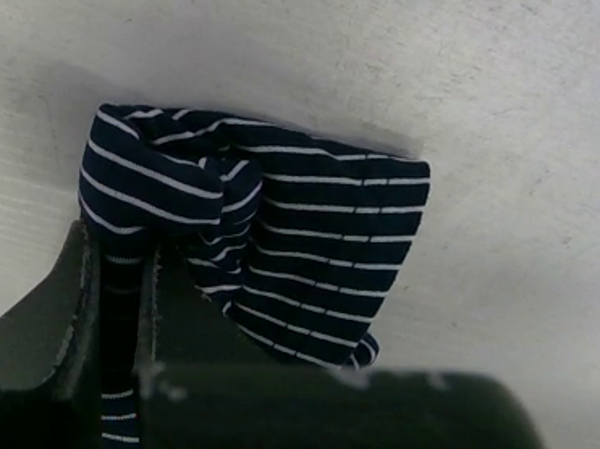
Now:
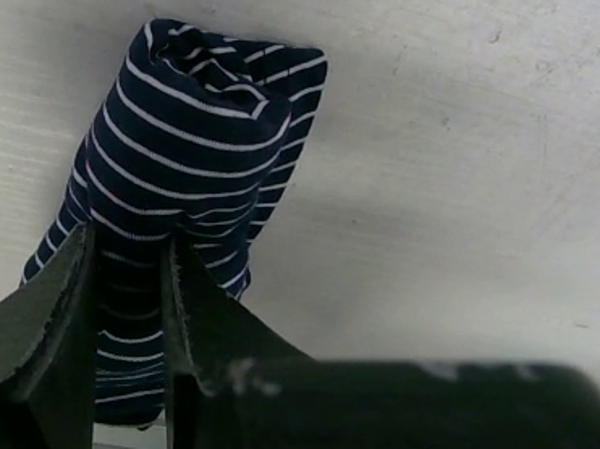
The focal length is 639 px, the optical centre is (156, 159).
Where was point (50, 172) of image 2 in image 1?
hidden
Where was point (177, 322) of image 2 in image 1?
on the gripper
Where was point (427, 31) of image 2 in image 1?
[573, 158]
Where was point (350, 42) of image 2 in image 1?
[496, 162]
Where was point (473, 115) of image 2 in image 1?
[595, 236]
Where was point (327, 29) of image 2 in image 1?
[478, 149]
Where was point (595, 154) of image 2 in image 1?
out of view
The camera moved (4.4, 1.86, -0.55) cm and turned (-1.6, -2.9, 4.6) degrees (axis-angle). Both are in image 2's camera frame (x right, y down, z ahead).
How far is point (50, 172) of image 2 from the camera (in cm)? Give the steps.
In image 1: hidden, so can't triangulate
Depth ~ 18.5 cm
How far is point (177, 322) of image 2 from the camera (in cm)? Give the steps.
In image 1: it moves with the camera, so can't triangulate
Depth ~ 8.8 cm
